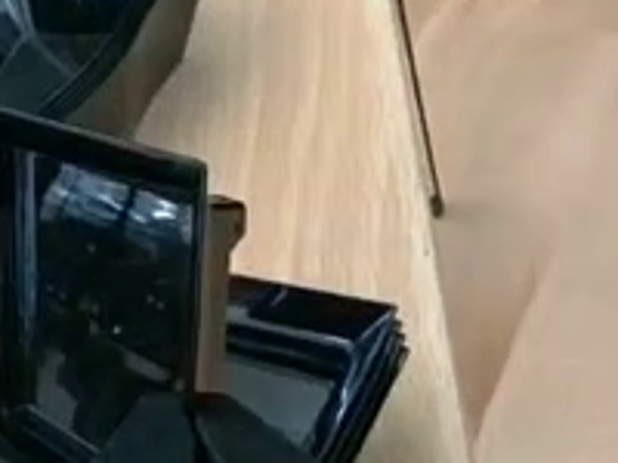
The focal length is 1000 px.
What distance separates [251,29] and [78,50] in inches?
1.96

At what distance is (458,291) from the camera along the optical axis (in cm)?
39.0

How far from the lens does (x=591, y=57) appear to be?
1.514ft

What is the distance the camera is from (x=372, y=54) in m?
0.256

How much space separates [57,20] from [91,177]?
0.185 meters

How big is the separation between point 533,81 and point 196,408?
38.3 centimetres

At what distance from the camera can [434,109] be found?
0.465 meters

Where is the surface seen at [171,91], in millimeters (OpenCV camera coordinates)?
(-37, -38, 270)

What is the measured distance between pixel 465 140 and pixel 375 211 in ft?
0.768

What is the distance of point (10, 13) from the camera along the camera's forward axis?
289 millimetres

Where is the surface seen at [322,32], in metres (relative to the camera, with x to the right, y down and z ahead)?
(0.002, -0.051, 0.269)

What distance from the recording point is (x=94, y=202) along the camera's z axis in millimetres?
121

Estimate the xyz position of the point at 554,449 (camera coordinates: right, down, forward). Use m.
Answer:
(0.075, 0.069, 0.337)

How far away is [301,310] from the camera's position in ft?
0.539

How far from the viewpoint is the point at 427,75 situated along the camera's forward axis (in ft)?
1.583

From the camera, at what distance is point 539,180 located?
16.49 inches
